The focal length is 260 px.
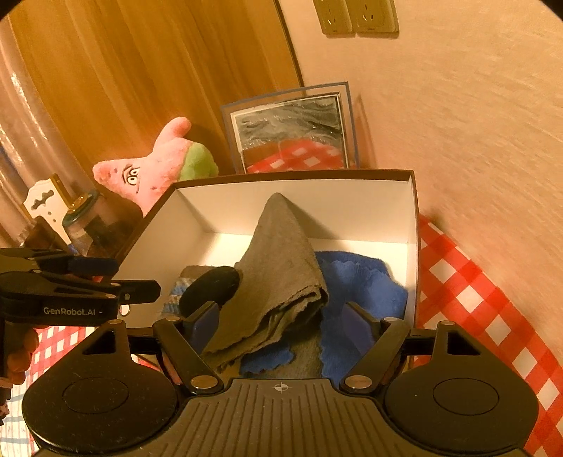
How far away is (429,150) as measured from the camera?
0.275 m

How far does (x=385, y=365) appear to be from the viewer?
0.207ft

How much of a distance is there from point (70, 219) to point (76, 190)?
101.5cm

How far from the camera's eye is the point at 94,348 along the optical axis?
64 mm

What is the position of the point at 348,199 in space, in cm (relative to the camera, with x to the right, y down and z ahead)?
(7.9, -5.0, 29.2)

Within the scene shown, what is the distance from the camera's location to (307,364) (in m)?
0.219

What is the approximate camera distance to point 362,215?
302 mm

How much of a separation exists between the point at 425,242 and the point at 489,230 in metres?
0.095

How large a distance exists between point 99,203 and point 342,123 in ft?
1.430

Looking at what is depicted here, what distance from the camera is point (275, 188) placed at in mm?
318

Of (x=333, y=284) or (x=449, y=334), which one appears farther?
(x=333, y=284)

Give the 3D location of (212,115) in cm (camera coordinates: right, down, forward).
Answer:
(-13.4, -25.5, 47.2)

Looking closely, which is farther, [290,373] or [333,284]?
[333,284]

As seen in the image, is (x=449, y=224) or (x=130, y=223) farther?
(x=130, y=223)

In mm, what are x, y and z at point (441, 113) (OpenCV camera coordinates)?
(179, -142, 223)

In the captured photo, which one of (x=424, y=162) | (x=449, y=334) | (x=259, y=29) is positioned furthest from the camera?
(x=259, y=29)

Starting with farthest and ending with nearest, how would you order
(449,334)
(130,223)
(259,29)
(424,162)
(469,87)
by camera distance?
(130,223) → (259,29) → (424,162) → (469,87) → (449,334)

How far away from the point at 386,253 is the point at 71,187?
1461mm

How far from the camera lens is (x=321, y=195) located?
11.87 inches

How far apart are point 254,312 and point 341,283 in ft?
0.288

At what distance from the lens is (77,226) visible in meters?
0.373

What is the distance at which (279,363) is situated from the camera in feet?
0.735

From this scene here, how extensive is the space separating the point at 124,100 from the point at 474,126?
0.545 m
